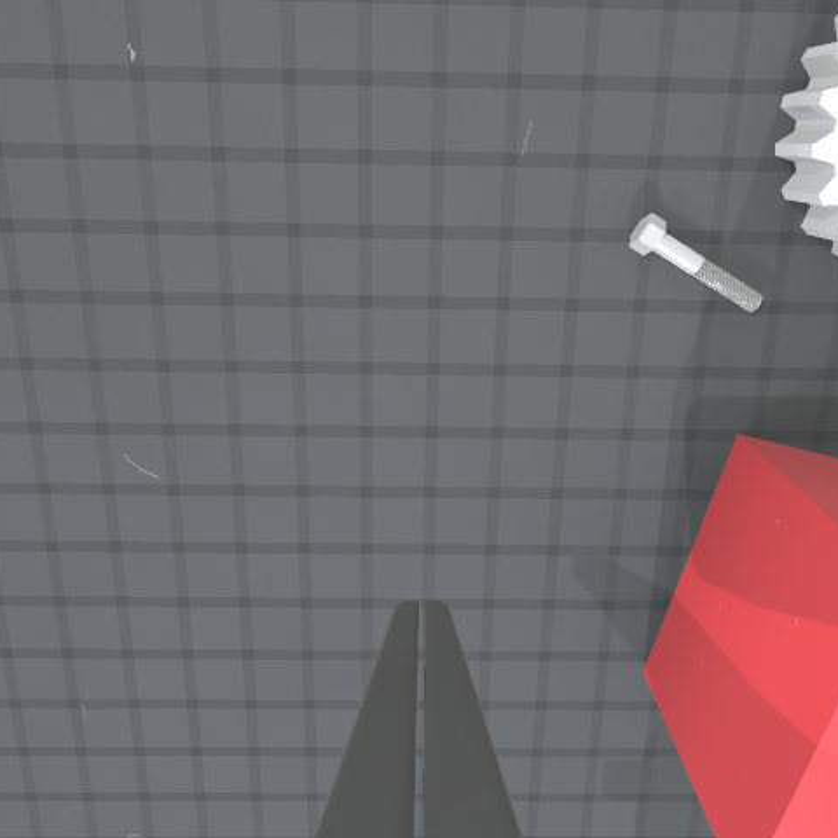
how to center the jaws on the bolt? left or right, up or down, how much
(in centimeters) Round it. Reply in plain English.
Shift it 5 centimeters right and 4 centimeters up.
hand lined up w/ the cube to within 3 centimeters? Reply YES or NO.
NO
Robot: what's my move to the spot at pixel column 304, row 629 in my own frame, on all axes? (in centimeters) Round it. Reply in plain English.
3 centimeters left, 5 centimeters down and 7 centimeters forward to reach the spot at pixel column 304, row 629.
